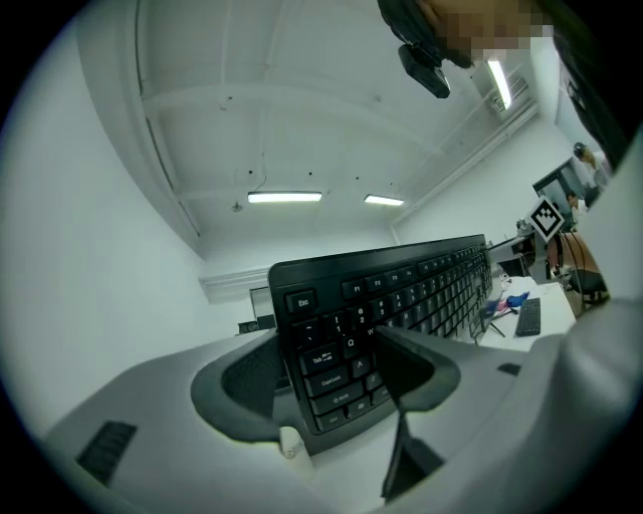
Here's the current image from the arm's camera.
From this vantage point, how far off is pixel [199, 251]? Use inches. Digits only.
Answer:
104.6
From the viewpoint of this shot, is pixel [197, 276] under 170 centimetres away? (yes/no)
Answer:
no
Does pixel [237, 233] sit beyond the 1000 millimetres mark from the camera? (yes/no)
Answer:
yes
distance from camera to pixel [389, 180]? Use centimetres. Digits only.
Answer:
316.4
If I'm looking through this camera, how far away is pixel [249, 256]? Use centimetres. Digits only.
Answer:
301.2
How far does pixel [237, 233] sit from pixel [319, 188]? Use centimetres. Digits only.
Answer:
204.3
